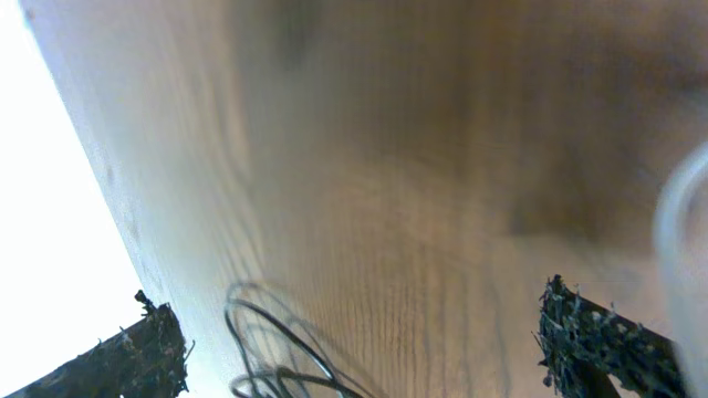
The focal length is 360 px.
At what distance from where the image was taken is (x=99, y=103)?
0.319m

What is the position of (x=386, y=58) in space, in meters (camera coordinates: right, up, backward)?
(0.012, 0.046, -0.119)

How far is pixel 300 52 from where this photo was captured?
143 mm

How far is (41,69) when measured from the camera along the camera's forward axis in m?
0.384

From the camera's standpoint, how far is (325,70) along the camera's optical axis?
13.8 cm

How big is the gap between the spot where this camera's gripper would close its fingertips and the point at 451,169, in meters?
0.063

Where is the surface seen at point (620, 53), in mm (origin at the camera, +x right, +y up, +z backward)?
(62, 33, -81)

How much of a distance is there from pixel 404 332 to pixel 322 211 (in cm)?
7.4

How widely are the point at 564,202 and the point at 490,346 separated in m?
0.075

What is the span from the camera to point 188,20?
0.591 feet

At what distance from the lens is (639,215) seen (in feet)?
0.306

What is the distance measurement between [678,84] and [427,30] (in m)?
0.062

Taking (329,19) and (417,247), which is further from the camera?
(417,247)

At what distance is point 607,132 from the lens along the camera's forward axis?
89 millimetres

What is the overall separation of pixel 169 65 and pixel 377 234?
160 millimetres

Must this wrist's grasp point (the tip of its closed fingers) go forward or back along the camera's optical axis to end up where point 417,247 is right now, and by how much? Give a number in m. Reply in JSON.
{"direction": "forward", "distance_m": 0.055}

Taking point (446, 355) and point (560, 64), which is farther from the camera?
point (446, 355)

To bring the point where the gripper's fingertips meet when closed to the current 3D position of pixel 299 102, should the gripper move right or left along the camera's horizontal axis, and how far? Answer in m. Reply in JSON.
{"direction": "left", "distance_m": 0.022}

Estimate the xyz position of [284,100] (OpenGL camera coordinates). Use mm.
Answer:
(-30, 44, -161)

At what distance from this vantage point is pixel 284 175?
0.187m

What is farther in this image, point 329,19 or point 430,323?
point 430,323

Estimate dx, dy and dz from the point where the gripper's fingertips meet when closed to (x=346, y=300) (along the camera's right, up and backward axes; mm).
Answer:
(-2, -23, -109)

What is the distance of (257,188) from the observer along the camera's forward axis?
0.691 ft

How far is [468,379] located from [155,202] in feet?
1.020

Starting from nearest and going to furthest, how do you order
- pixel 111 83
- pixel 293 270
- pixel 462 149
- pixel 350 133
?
pixel 462 149, pixel 350 133, pixel 293 270, pixel 111 83

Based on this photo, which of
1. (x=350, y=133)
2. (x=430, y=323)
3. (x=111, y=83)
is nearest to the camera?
(x=350, y=133)

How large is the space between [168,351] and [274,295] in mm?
179
